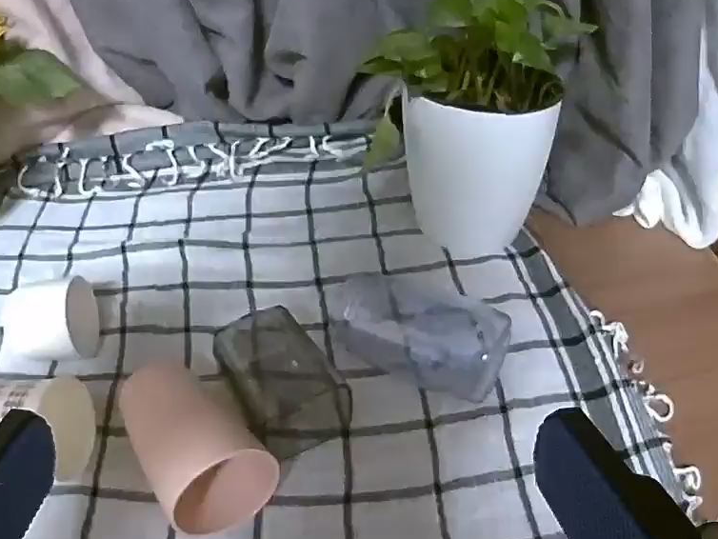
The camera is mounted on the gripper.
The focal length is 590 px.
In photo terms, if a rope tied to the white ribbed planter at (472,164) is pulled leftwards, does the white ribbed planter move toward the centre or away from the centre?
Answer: Toward the centre.
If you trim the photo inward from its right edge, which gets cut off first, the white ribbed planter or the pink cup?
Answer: The white ribbed planter.
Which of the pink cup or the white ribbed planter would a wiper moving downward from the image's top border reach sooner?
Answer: The white ribbed planter.
